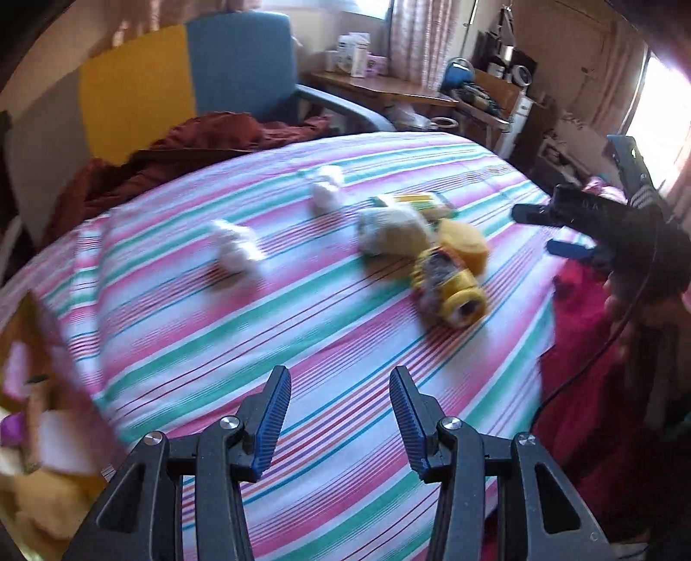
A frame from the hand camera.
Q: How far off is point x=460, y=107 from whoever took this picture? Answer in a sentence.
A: From where the picture was taken, point x=460, y=107 is about 48.2 in away.
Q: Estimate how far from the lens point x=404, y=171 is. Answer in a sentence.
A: Seen from the camera, point x=404, y=171 lies at a depth of 15.6 in.
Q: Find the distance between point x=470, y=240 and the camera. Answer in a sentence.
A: In this image, the depth of point x=470, y=240 is roughly 10.0 in.
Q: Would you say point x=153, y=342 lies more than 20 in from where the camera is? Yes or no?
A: No.
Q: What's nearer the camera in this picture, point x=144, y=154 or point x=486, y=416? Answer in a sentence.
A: Out of point x=144, y=154 and point x=486, y=416, closest to the camera is point x=486, y=416.
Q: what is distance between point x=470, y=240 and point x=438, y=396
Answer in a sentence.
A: In the real scene, point x=470, y=240 and point x=438, y=396 are separated by 6.5 in, point to point.
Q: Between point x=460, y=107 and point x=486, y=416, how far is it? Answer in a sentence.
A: The segment joining point x=486, y=416 and point x=460, y=107 has a length of 71.4 in.
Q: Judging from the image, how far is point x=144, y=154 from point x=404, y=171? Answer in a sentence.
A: The distance separating point x=144, y=154 and point x=404, y=171 is roughly 19.4 in.
